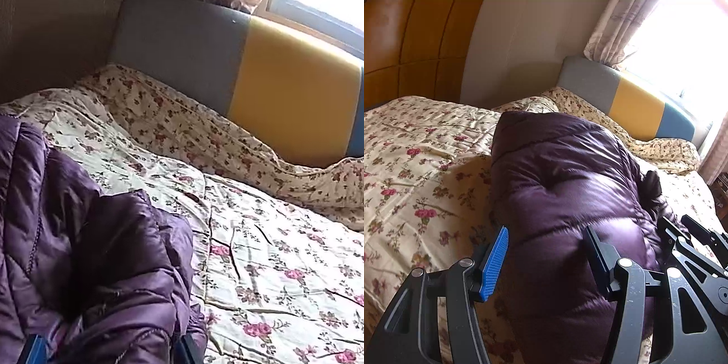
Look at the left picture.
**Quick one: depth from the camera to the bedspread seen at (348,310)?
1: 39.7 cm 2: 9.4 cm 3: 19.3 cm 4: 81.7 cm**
1

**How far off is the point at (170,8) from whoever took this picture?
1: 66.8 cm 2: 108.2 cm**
2

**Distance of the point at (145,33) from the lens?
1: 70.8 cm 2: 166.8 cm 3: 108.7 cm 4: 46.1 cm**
3

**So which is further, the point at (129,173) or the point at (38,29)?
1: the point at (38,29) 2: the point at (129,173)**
1

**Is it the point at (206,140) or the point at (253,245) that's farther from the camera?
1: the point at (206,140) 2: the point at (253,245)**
1

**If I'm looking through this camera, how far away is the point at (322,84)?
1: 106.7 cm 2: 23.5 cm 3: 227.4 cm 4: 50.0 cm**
1

